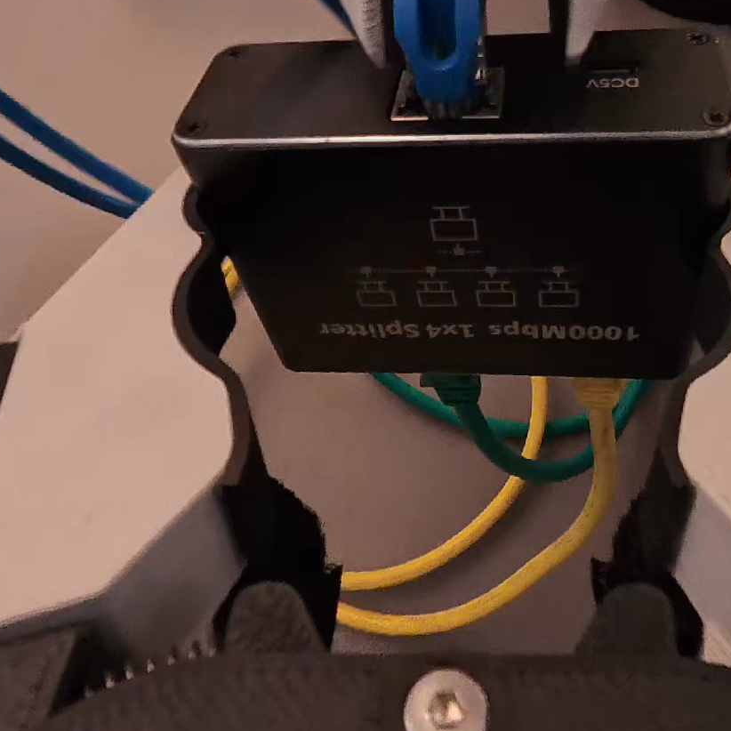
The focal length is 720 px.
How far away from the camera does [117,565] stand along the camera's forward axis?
72 millimetres

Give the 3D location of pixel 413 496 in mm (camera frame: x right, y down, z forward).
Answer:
(23, 46, 288)

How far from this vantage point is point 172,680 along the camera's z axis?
0.06 m

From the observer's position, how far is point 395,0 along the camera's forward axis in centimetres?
8.8

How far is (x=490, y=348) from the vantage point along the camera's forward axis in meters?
0.13

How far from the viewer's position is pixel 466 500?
0.28 m

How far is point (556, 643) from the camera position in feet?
0.88

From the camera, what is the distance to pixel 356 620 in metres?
0.28

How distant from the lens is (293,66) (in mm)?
112

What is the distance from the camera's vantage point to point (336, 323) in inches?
5.29
